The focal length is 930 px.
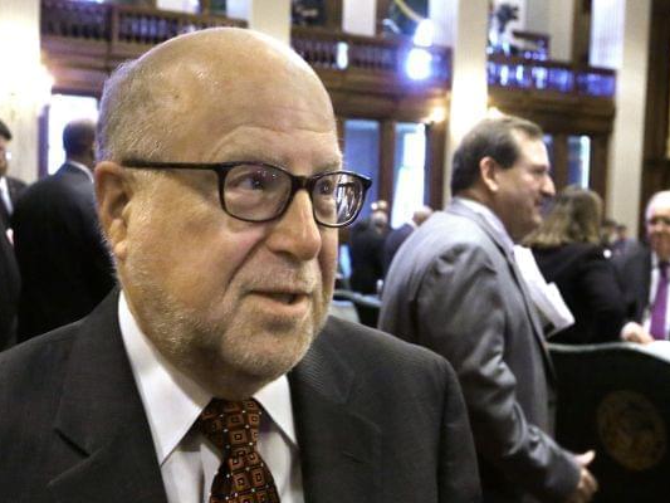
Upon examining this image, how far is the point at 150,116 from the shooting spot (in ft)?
4.09

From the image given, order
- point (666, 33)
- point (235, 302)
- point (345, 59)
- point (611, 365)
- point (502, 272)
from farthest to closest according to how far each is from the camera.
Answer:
1. point (666, 33)
2. point (345, 59)
3. point (611, 365)
4. point (502, 272)
5. point (235, 302)

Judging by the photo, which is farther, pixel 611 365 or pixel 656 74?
pixel 656 74

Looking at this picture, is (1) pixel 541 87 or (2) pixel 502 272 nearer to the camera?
(2) pixel 502 272

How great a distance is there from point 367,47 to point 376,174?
216 cm

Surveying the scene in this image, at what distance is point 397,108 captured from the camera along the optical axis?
15.9 m

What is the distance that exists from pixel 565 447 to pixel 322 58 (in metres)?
11.9

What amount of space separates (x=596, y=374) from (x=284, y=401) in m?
2.93

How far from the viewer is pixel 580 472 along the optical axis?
9.05 ft

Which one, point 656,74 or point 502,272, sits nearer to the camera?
point 502,272

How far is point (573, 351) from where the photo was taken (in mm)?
4117

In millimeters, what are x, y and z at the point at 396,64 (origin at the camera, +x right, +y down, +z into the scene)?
(1052, -3189, 15938)

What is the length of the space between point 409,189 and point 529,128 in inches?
540

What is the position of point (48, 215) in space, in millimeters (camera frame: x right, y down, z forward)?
(-1256, -157, 4077)

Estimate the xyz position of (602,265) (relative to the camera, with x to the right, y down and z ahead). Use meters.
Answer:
(1.18, 0.06, 4.11)

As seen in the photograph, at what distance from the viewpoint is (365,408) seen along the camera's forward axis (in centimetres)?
145

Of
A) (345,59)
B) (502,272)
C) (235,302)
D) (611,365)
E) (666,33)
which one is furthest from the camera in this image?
(666,33)

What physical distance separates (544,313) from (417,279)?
2.20 ft

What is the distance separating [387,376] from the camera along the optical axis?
4.91 ft

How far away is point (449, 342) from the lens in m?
2.66

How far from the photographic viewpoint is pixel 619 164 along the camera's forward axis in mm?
18260

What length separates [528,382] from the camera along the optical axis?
2805 mm

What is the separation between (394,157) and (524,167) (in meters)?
13.2
